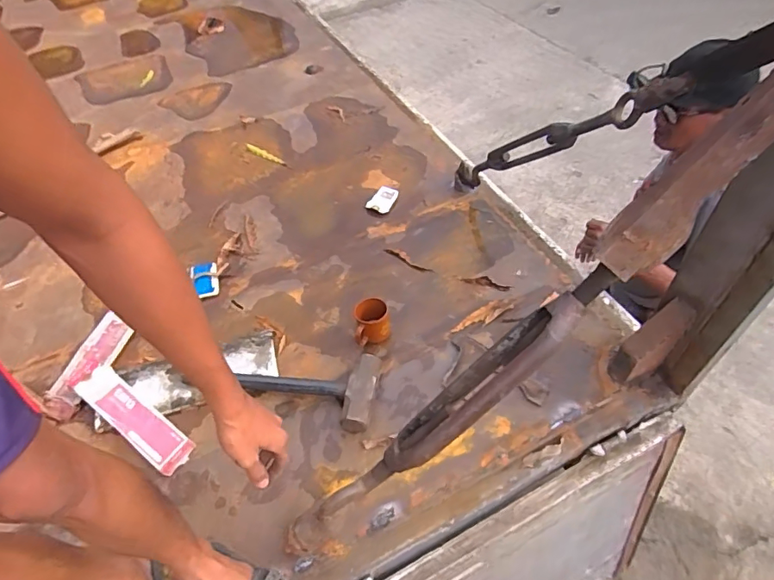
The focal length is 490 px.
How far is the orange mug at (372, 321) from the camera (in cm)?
115.9
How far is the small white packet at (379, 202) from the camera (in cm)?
147.6
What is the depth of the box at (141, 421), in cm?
104.7
